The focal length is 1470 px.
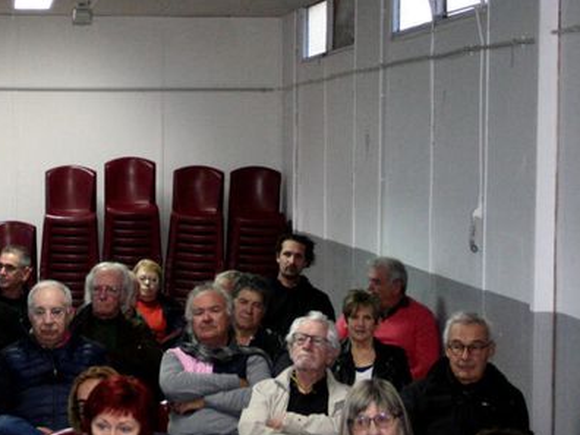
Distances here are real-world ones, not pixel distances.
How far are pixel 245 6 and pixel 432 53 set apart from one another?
169 inches

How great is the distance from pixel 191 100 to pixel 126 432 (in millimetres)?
10010

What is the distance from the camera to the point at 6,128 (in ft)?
45.3

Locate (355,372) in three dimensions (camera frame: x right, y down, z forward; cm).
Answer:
(30, 71, 672)

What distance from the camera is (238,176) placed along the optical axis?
1373 cm

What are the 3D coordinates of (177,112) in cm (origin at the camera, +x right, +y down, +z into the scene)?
(-108, -101, 1410)

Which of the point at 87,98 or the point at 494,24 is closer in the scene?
the point at 494,24

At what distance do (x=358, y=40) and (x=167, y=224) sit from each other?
3.79 meters

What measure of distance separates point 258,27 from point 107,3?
2.02 meters

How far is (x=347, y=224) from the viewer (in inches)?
441

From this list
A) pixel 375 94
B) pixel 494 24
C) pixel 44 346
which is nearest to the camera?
pixel 44 346

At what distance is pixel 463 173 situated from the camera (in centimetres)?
837

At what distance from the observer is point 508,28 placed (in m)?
7.62

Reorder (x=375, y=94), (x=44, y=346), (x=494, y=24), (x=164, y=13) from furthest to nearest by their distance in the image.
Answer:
(x=164, y=13) > (x=375, y=94) > (x=494, y=24) > (x=44, y=346)

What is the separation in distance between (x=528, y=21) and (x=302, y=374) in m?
2.46

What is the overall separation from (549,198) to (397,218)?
2603 millimetres

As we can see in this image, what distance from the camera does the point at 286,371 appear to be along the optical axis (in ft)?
19.3

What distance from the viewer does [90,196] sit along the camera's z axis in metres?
13.4

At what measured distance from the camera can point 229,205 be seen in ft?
45.3

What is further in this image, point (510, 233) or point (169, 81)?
point (169, 81)

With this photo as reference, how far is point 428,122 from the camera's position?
9.07m

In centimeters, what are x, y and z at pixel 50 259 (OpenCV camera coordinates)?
(-217, 38, 1321)

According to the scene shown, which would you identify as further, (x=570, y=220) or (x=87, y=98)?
(x=87, y=98)
